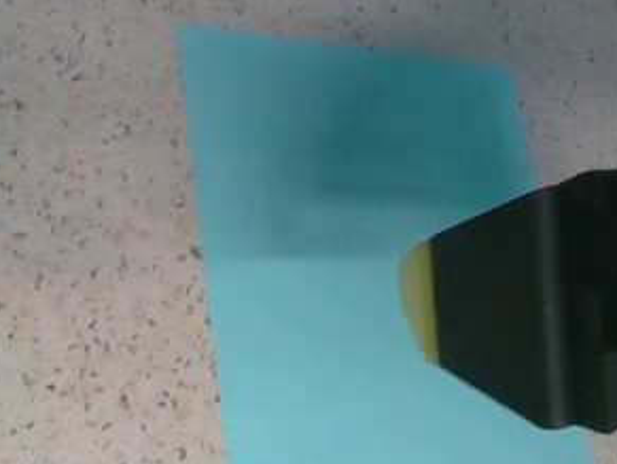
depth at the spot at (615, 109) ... 45.9 cm
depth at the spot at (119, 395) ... 24.0 cm
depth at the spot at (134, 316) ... 24.7 cm
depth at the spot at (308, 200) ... 30.1 cm
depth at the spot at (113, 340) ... 24.2 cm
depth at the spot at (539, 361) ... 21.3 cm
